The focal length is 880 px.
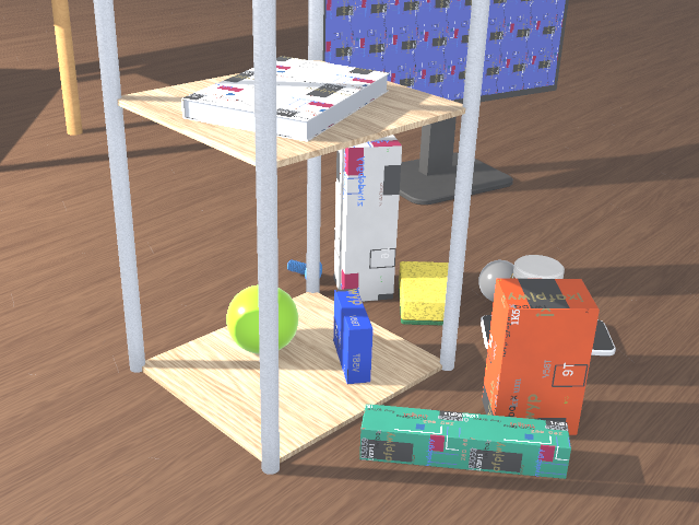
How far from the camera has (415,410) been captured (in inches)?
34.95

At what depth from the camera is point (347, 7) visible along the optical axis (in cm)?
132.3

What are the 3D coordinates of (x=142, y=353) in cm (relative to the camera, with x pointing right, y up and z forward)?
(-23.2, -10.2, 100.0)

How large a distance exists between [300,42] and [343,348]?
1649 millimetres

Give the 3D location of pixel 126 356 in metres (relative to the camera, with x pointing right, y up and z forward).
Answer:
(-0.259, -0.108, 1.035)

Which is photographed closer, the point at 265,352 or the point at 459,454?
the point at 265,352

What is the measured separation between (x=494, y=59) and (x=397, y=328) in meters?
0.628

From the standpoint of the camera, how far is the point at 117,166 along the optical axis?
895mm

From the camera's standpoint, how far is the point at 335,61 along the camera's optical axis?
4.429 ft

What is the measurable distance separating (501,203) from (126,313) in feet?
2.386

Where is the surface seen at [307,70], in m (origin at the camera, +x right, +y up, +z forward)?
(-0.043, 0.199, 0.915)

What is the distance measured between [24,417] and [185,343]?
7.77 inches

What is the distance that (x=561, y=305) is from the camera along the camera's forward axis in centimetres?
85.4

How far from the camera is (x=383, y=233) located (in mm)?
1125

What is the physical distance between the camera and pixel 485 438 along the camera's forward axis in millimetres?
851

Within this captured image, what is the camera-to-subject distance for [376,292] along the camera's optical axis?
1162mm

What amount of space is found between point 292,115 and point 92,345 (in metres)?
0.438

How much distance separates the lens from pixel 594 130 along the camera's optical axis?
6.083 feet

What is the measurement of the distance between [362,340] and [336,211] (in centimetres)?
25.4
